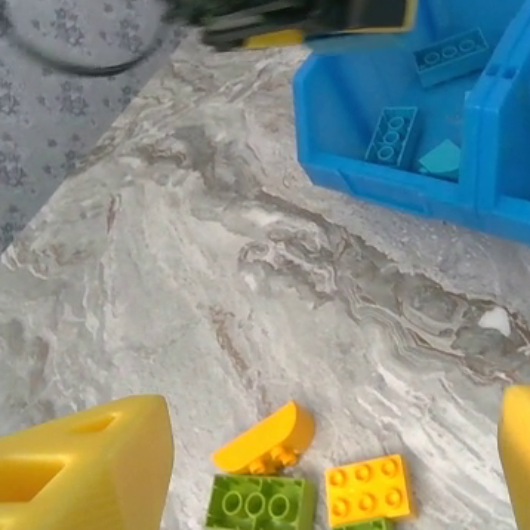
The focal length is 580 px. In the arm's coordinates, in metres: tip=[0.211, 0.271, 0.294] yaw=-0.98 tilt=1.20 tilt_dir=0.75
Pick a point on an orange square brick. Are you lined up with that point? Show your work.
Orange square brick: pixel (363, 490)
Spot straight below the gripper: below the image
Offset right in the image ≈ -0.085 m
Offset up in the image ≈ 0.058 m
Image right, in the arm's axes = (cos(yaw), sin(yaw)) = (cos(-0.98), sin(-0.98)) = (0.557, -0.830)
Image up, in the arm's axes = (-sin(yaw), cos(yaw)) = (0.830, 0.557)
Move = offset right * image right + offset up * image up = -0.085 * (0.557, -0.830) + 0.058 * (0.830, 0.557) = (0.001, 0.103) m
Target = tip + move = (0.211, 0.271) + (0.001, 0.103) = (0.212, 0.374) m
Distance to move = sqrt(0.001^2 + 0.103^2) = 0.103 m
Lined up (within 0.02 m)? 0.103 >= 0.02, so no
